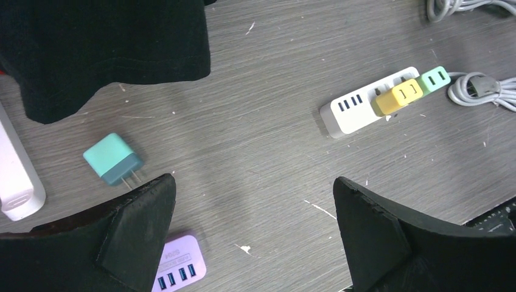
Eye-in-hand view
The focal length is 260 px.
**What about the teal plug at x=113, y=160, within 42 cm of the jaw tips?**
Yep.

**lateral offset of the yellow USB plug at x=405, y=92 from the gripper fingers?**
17.9 cm to the right or so.

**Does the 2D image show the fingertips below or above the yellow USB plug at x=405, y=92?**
In the 2D image, the fingertips are below the yellow USB plug at x=405, y=92.

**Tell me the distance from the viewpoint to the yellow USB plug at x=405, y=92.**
Around 31.2 cm.

